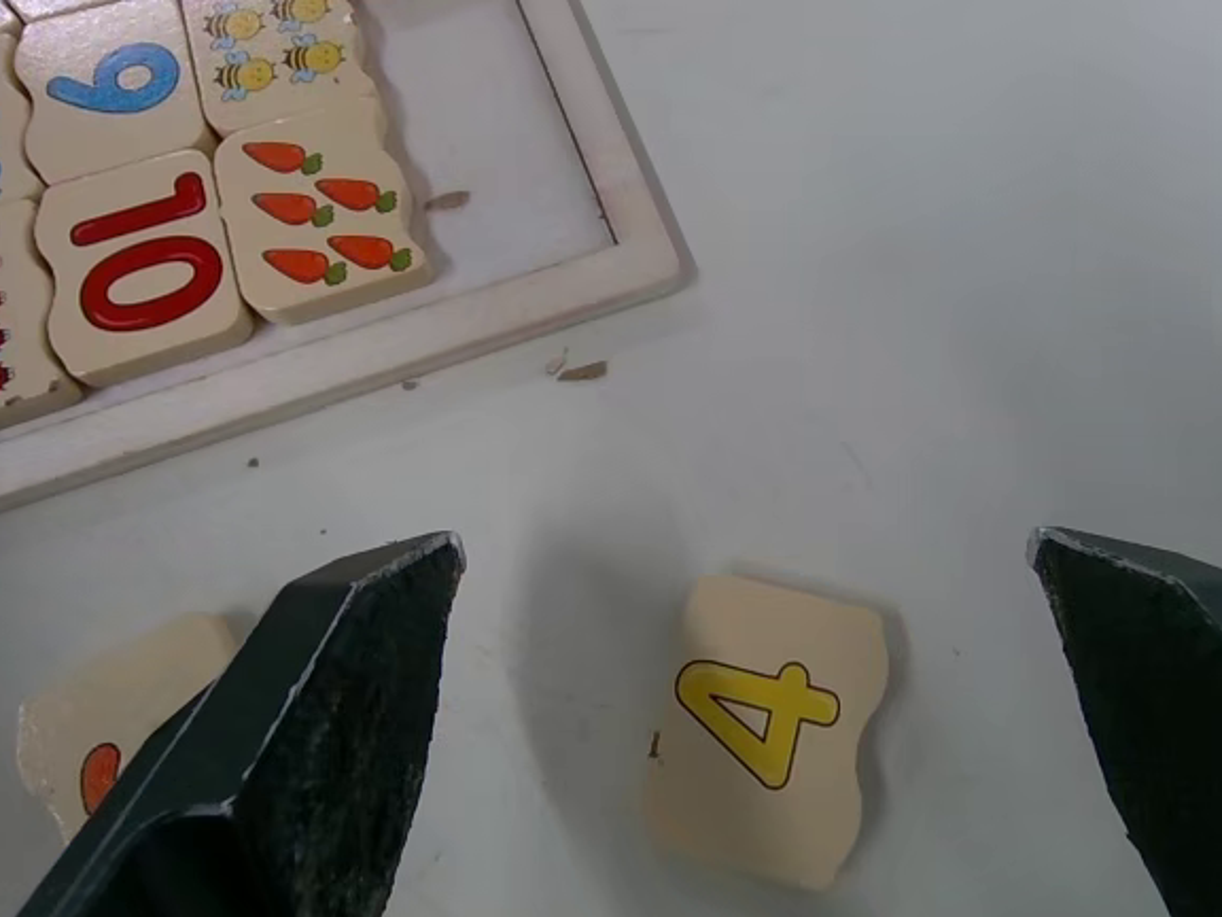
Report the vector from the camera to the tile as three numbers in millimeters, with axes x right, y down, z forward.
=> (-86, -44, 130)
